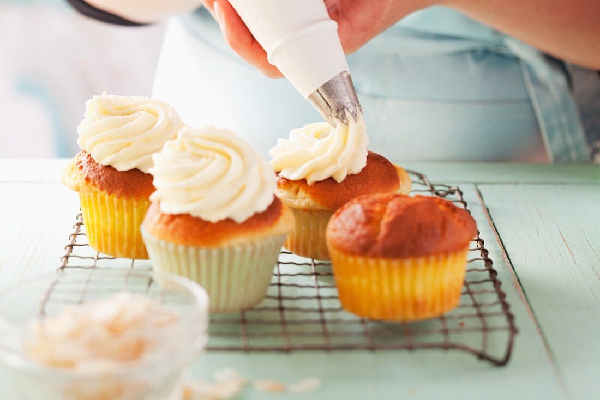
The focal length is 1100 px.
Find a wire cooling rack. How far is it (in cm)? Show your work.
Pixel: (325, 318)
Opposite edges: (48, 293), (513, 318)
Size in pixels = √((513 - 48)² + (318 - 293)²) = 466 px
Physical size ≈ 22.8 cm
Distance = focal length × physical size / size in pixels = 1100 × 22.8 / 466 = 53.8 cm
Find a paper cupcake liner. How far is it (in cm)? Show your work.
Pixel: (221, 268)
Opposite edges: (150, 255), (270, 277)
Size in pixels = √((270 - 150)² + (277 - 255)²) = 122 px
Physical size ≈ 6.0 cm
Distance = focal length × physical size / size in pixels = 1100 × 6.0 / 122 = 54.1 cm
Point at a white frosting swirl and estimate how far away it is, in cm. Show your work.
Pixel: (211, 176)
Opposite edges: (151, 168), (276, 187)
Size in pixels = √((276 - 151)² + (187 - 168)²) = 126 px
Physical size ≈ 6.2 cm
Distance = focal length × physical size / size in pixels = 1100 × 6.2 / 126 = 54.1 cm
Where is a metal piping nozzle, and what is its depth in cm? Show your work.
Pixel: (336, 99)
Opposite edges: (324, 117), (351, 77)
Size in pixels = √((351 - 324)² + (117 - 77)²) = 48 px
Physical size ≈ 2.6 cm
Distance = focal length × physical size / size in pixels = 1100 × 2.6 / 48 = 59.6 cm
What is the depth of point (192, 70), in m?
0.860
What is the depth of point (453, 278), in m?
0.539
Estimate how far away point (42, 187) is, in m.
0.713
